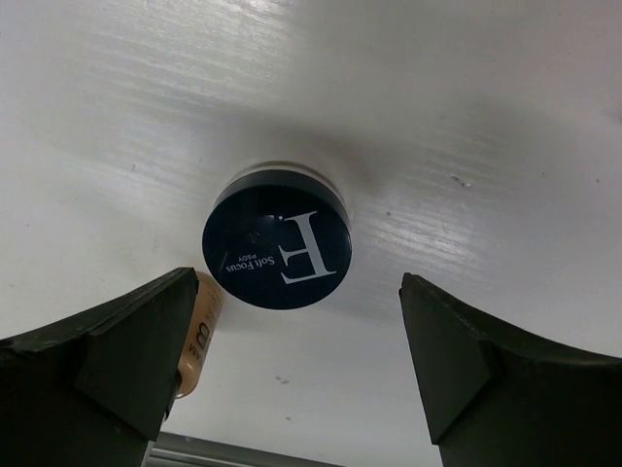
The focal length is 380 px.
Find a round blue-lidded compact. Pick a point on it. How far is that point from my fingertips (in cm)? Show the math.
Where the fingertips would meet: pixel (295, 279), depth ≈ 14.9 cm
Round blue-lidded compact: pixel (277, 238), depth ≈ 15.7 cm
Ahead = object depth - fingertip depth = 15.7 - 14.9 = 0.8 cm
Right of the fingertips ≈ -0.8 cm
Down from the fingertips ≈ -1.6 cm
Straight-line distance = √(ahead² + right² + down²) = √(0.8² + (-0.8)² + (-1.6)²) = 2.0 cm
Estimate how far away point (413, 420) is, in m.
0.259
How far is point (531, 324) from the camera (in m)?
0.211
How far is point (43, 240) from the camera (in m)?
0.191
